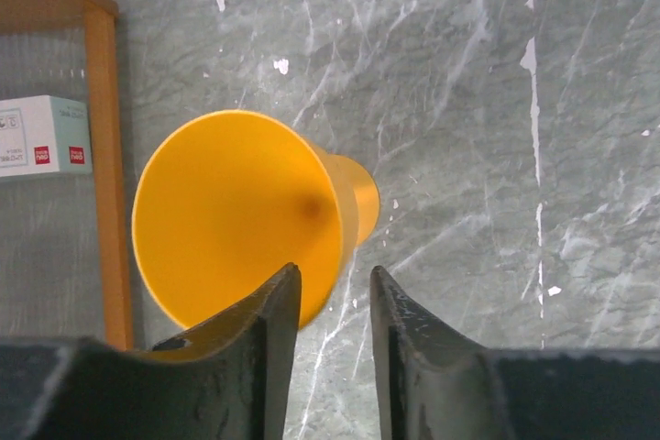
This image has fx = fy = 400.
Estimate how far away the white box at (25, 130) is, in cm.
28.6
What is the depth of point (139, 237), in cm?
14.8
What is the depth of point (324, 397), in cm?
31.7
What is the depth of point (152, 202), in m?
0.151
